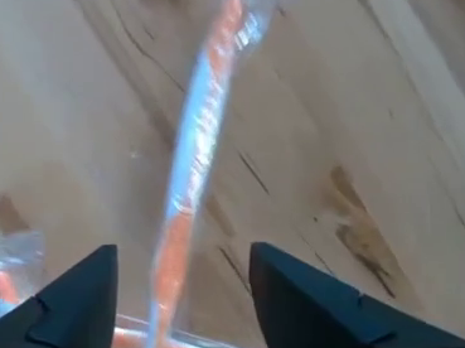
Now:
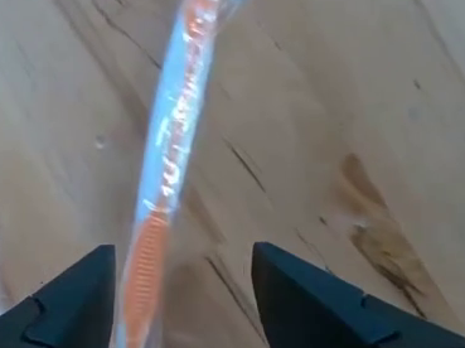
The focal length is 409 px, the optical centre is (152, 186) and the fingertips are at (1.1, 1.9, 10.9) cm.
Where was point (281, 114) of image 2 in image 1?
[282, 131]
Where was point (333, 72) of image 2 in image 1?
[324, 100]
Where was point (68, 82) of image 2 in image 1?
[104, 100]
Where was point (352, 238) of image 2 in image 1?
[338, 234]
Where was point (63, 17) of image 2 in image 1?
[101, 45]
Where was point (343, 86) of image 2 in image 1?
[332, 111]
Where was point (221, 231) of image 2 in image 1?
[233, 226]
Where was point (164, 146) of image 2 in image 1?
[189, 160]
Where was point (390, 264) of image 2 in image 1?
[367, 253]
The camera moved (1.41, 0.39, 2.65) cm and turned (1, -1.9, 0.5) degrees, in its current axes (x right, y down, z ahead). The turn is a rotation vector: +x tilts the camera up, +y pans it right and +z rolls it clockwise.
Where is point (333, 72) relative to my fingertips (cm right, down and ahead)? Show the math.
Same point in image 1: (324, 100)
Lens distortion: small
With the camera's turn undone = (324, 100) rotated by (-1, 1.9, -0.5) degrees = (339, 105)
Parallax in y = 105 − 72 = 33 px
Pixels from centre = 105 − 186 = -81 px
Depth = (focal length × move down − pixels from centre × move ahead) / parallax = (409 × 0.39 − (-81) × 2.65) / 33 = (159.51 − (-214.65)) / 33 = 374.16 / 33 = 11.3 cm
Right of the camera = (x − centre x) × depth / focal length = (333 − 152) × 11.3 / 409 = 5.0 cm
Down from the camera = (y − centre y) × depth / focal length = (72 − 186) × 11.3 / 409 = -3.1 cm
From the fingertips = (right, down, depth) − fingertips = (5.0, -3.1, 11.3) − (1.1, 1.9, 10.9) = (3.9, -5.0, 0.4) cm
If I closed now, would that point be between the fingertips? no
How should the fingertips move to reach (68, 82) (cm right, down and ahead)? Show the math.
Same point in image 1: (104, 100)
Lens distortion: small
With the camera's turn undone = (104, 100) rotated by (-1, 1.9, -0.5) degrees = (117, 108)
Parallax in x = 117 − 68 = 49 px
Pixels from centre = 117 − 152 = -35 px
Depth = (focal length × move right − pixels from centre × move ahead) / parallax = (409 × 1.41 − (-35) × 2.65) / 49 = (576.69 − (-92.75)) / 49 = 669.44 / 49 = 13.7 cm
Right of the camera = (x − centre x) × depth / focal length = (68 − 152) × 13.7 / 409 = -2.8 cm
Down from the camera = (y − centre y) × depth / focal length = (82 − 186) × 13.7 / 409 = -3.5 cm
From the fingertips = (right, down, depth) − fingertips = (-2.8, -3.5, 13.7) − (1.1, 1.9, 10.9) = (-3.9, -5.4, 2.8) cm
If I closed now, would that point be between the fingertips? no
